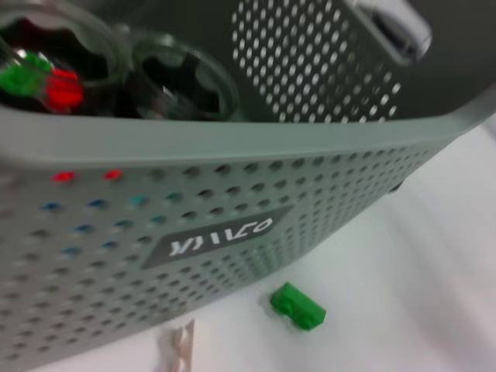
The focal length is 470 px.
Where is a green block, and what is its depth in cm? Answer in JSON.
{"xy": [290, 302], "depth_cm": 28.8}
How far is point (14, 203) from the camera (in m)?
0.09
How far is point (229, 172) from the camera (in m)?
0.12
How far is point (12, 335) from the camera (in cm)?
14.7
